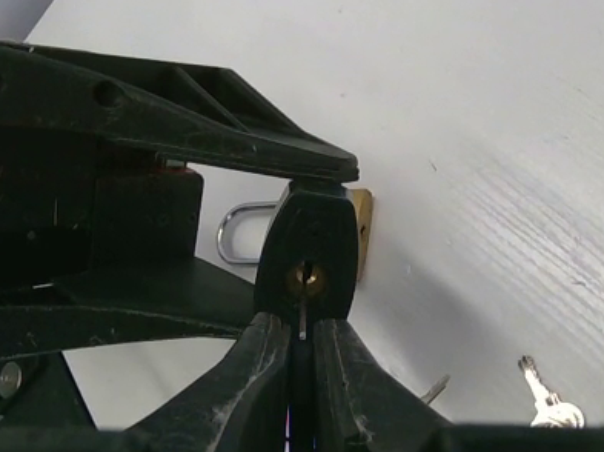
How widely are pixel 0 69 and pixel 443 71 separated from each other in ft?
0.890

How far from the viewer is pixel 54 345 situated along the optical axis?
20.5 cm

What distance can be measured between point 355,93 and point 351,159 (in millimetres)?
224

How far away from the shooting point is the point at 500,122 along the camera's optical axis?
0.344 m

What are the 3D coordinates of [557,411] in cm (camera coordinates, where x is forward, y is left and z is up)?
(28.2, -12.2, -8.9)

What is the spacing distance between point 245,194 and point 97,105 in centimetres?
24.8

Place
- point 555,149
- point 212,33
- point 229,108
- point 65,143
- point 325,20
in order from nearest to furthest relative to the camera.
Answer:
point 65,143 → point 229,108 → point 555,149 → point 325,20 → point 212,33

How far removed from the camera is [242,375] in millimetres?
99

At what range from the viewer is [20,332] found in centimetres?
20.0

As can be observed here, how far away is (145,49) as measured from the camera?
0.552 m

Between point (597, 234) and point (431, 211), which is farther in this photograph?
point (431, 211)

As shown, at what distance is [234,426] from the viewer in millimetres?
77

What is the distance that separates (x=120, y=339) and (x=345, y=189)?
0.308 feet

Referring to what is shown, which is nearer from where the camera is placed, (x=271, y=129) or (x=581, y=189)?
(x=271, y=129)

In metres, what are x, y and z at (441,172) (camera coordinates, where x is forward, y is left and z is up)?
(0.355, -0.082, 0.031)

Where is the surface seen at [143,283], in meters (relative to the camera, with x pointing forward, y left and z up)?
(0.225, 0.059, -0.021)

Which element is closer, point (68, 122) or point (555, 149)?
point (68, 122)

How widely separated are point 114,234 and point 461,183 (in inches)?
7.95

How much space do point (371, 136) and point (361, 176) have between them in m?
0.027

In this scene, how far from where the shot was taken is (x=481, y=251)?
12.89 inches

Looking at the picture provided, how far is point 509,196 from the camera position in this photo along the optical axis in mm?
328

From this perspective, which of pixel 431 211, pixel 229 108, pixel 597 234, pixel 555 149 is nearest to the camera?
pixel 229 108

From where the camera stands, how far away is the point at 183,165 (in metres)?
0.251
